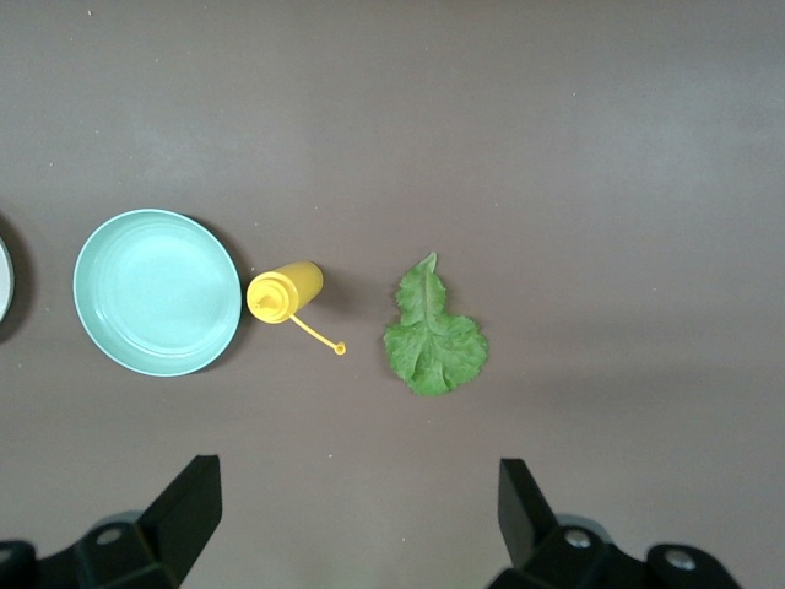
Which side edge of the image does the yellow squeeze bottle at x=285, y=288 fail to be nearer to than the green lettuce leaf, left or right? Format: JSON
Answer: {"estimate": "right"}
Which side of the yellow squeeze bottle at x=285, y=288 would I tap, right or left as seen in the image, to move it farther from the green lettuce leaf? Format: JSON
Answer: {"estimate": "right"}
